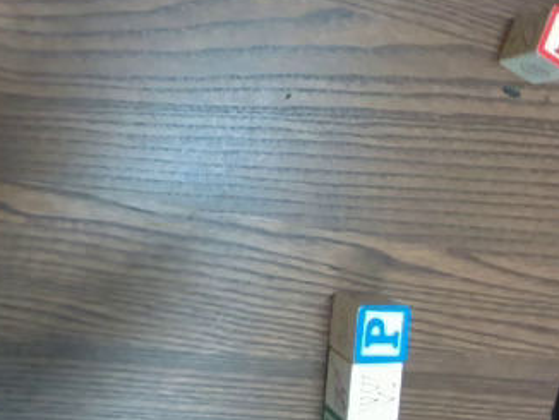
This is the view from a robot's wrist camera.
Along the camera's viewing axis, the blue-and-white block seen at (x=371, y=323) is 27.9 cm out.
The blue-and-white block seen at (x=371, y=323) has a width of 3.9 cm.
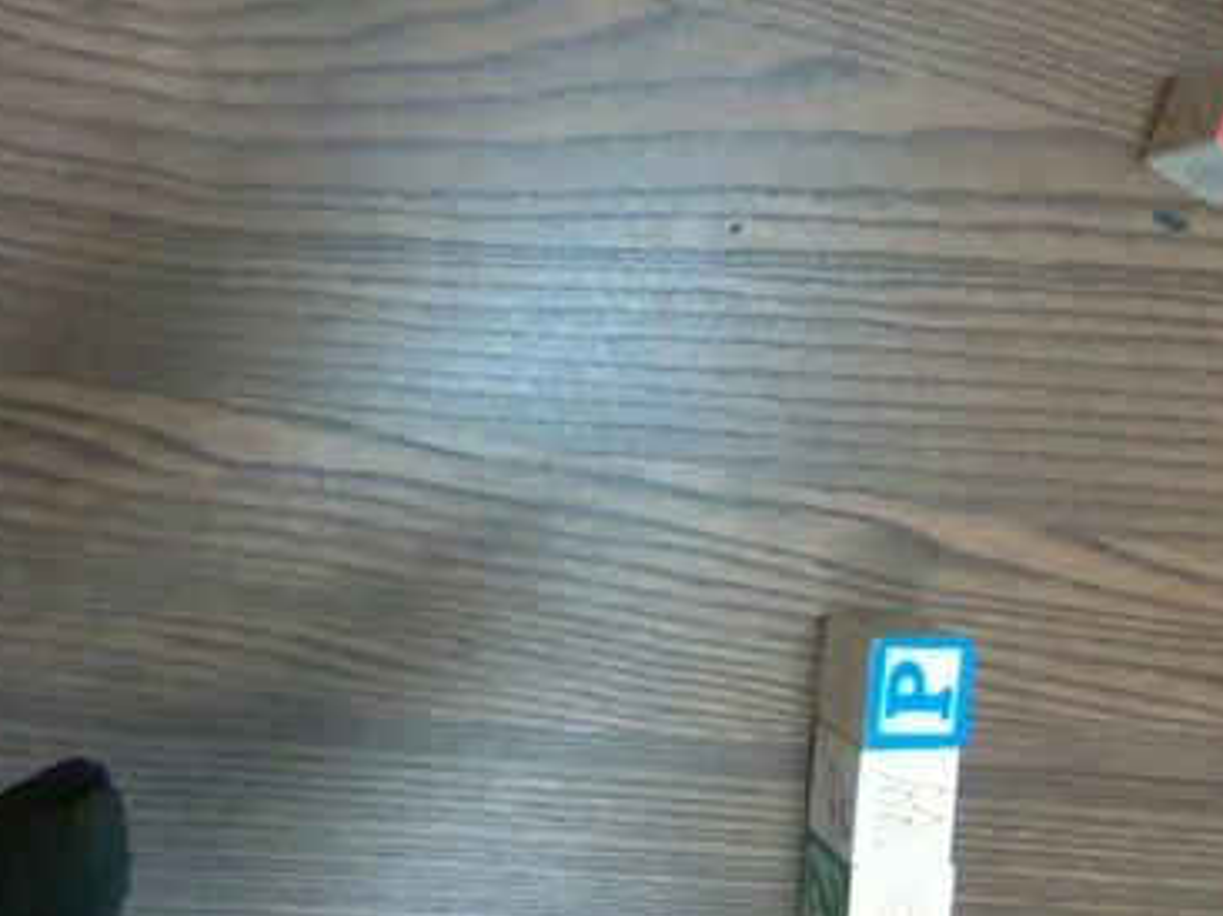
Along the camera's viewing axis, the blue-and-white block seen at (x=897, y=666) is 27.9 cm out.
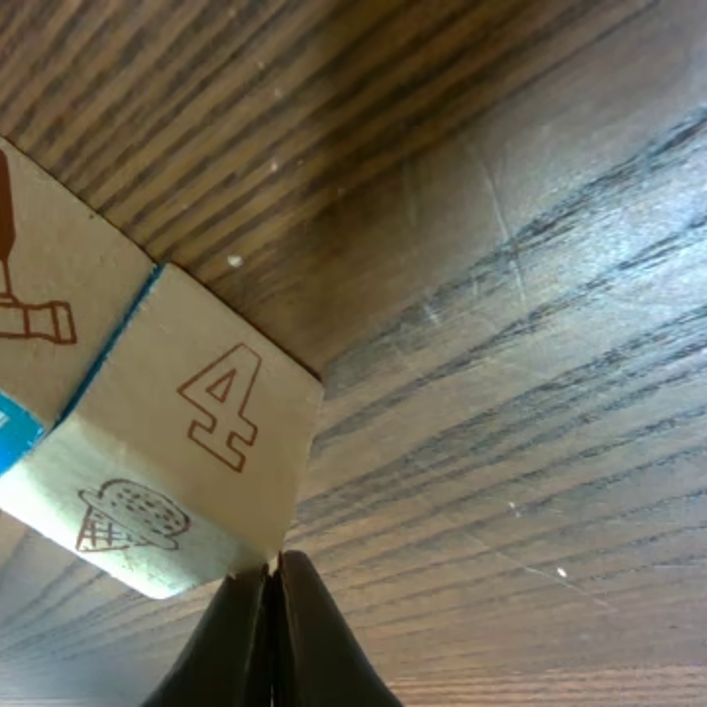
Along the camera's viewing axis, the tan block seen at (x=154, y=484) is 7.8 cm out.
